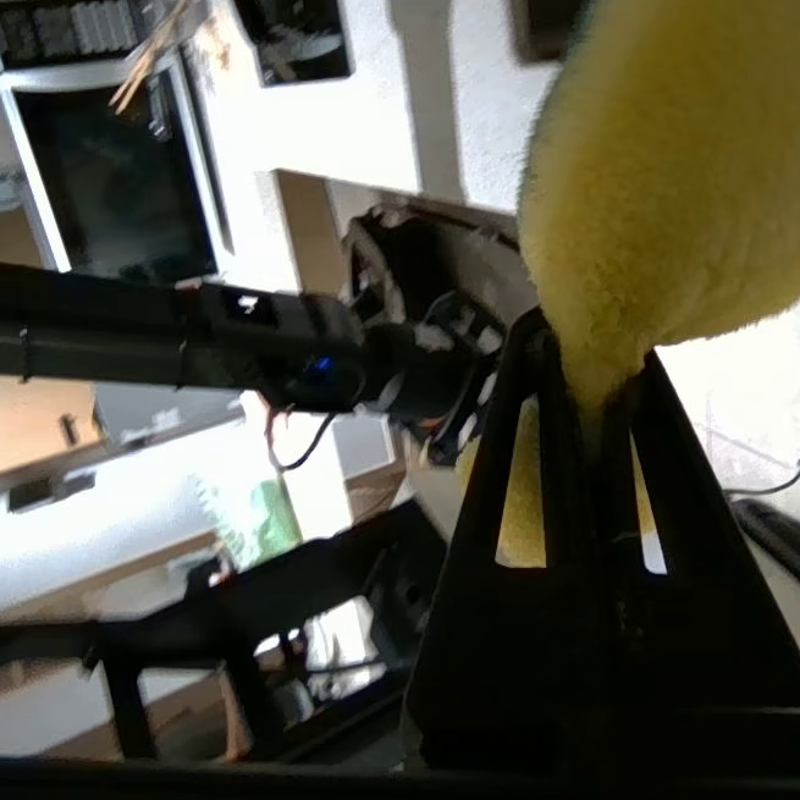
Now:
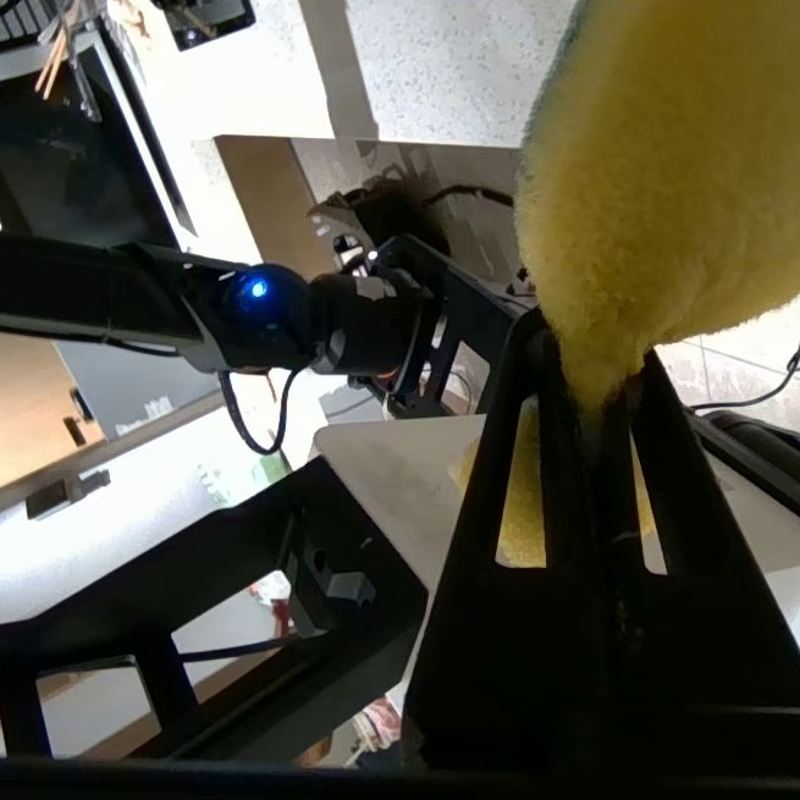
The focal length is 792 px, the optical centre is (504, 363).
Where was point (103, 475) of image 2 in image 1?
[89, 477]
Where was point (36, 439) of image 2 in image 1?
[27, 432]
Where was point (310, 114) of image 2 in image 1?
[395, 170]
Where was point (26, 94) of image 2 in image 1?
[101, 105]
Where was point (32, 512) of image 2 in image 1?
[13, 505]
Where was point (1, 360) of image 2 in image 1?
hidden
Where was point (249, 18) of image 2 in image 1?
[346, 70]
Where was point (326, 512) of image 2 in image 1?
[415, 549]
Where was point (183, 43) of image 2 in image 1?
[266, 80]
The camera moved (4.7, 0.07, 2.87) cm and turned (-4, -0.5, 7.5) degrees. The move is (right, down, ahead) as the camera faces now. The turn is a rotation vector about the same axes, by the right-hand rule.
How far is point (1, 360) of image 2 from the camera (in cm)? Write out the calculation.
In image 1: hidden, so can't triangulate
Depth by eye: about 305.3 cm
